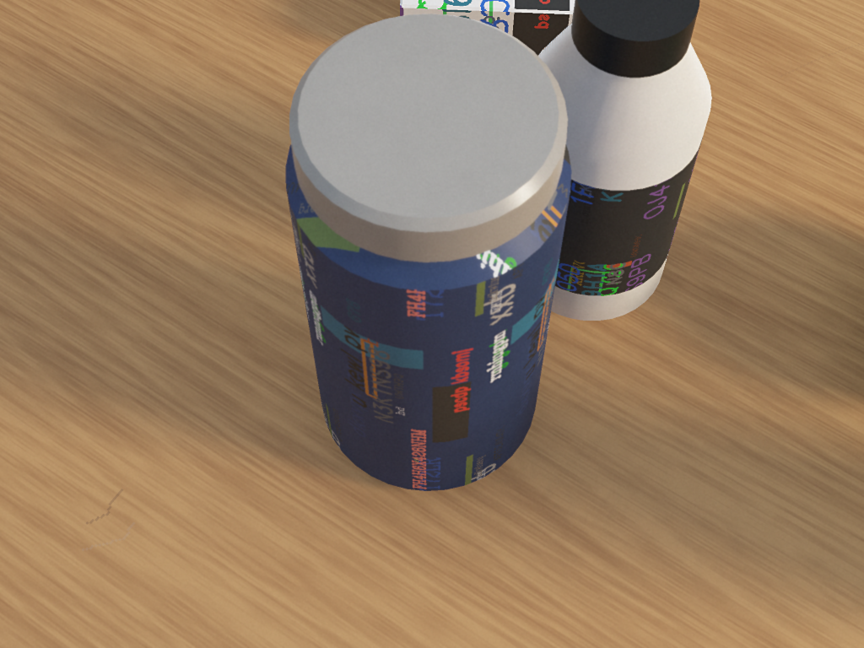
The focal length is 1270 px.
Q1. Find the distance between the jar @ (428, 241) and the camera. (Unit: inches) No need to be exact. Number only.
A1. 10

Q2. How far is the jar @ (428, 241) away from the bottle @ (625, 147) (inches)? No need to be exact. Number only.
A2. 4

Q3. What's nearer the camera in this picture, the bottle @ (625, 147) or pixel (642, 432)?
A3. bottle @ (625, 147)

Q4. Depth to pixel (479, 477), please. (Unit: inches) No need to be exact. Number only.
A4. 14

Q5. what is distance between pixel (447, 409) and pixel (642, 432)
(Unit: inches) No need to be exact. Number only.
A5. 3

